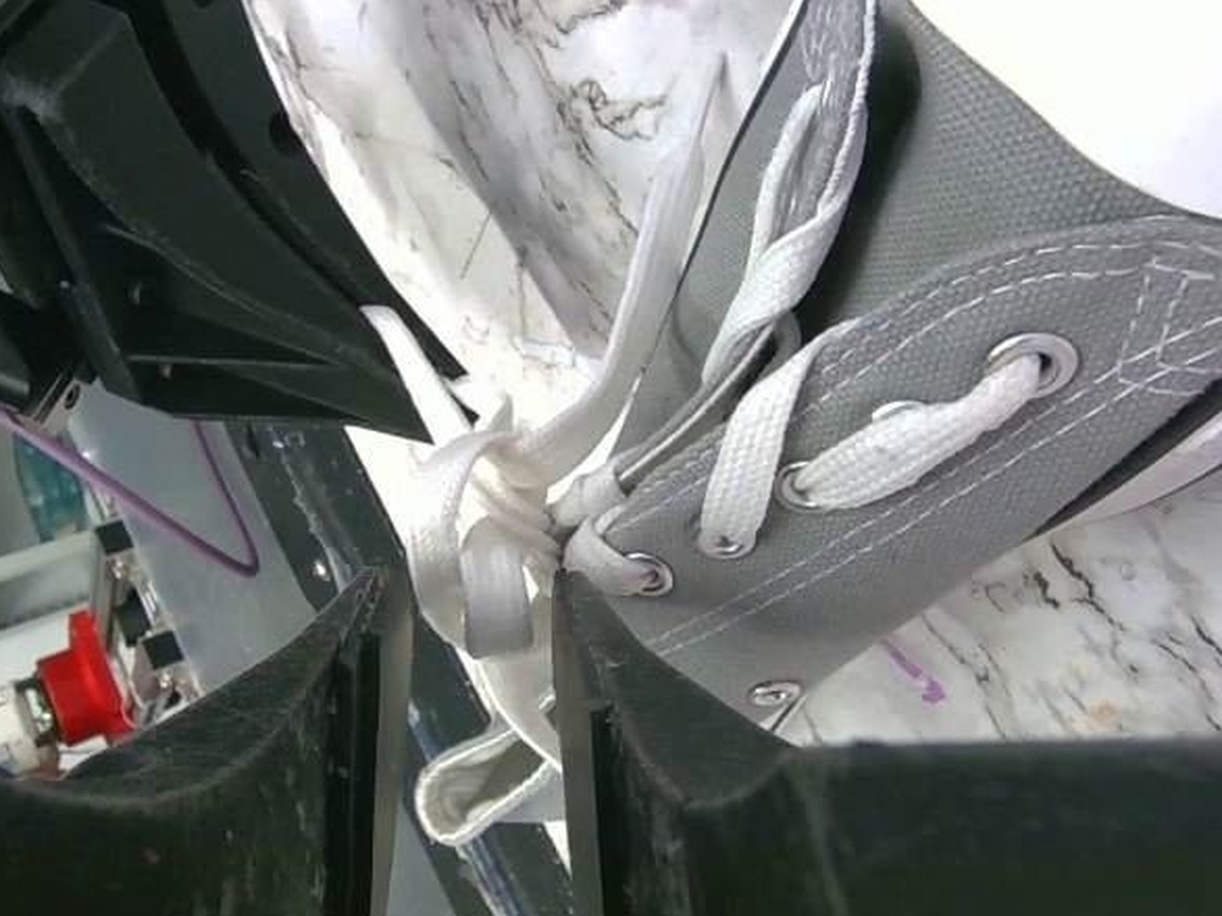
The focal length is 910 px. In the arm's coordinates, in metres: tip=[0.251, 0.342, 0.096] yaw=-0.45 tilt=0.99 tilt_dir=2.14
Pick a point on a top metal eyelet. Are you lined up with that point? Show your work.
Top metal eyelet: at (1035, 344)
Where the gripper would land, going straight down: (479, 583)
Gap right in the image ~ 0.064 m
Gap up in the image ~ 0.049 m
Image right, in the arm's axes = (cos(yaw), sin(yaw)) = (cos(-0.45), sin(-0.45)) = (0.900, -0.435)
Image up, in the arm's axes = (-sin(yaw), cos(yaw)) = (0.435, 0.900)
Move = gap right * image right + gap up * image up = 0.064 * (0.900, -0.435) + 0.049 * (0.435, 0.900) = (0.079, 0.016) m
Goal = tip + move = (0.251, 0.342) + (0.079, 0.016) = (0.330, 0.358) m
Length of the move = sqrt(0.079**2 + 0.016**2) = 0.081 m
Lined up (within 0.02 m)? 0.081 >= 0.02, so no
